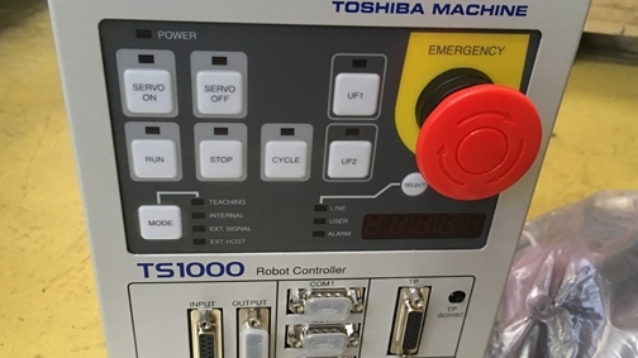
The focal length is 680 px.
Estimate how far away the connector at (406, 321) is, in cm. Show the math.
Opposite edges: (414, 286), (403, 356)
True span ~ 3.1 cm
Span in pixels = sqrt((414 - 403)**2 + (356 - 286)**2) = 71 px
Distance from the camera = focal length * true span / span in pixels = 680 * 3.1 / 71 = 29.7 cm
